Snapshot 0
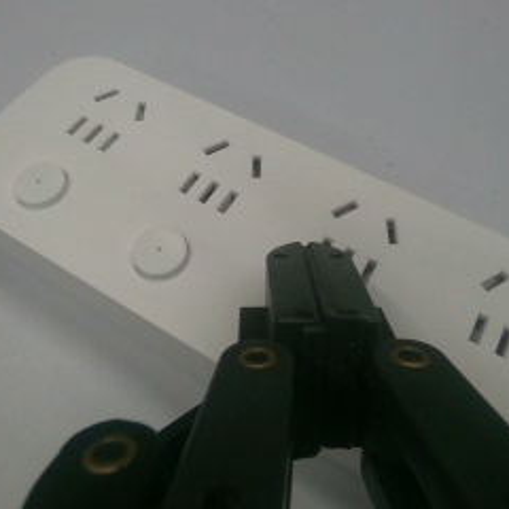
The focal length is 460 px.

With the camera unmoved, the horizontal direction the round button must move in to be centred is right.
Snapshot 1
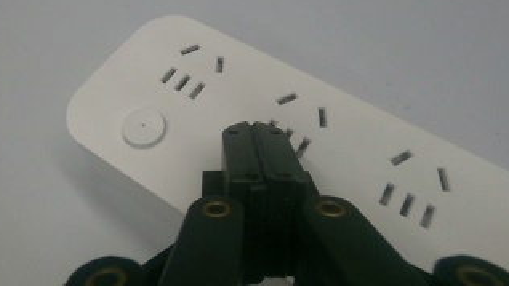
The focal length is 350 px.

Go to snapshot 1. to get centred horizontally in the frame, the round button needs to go right.
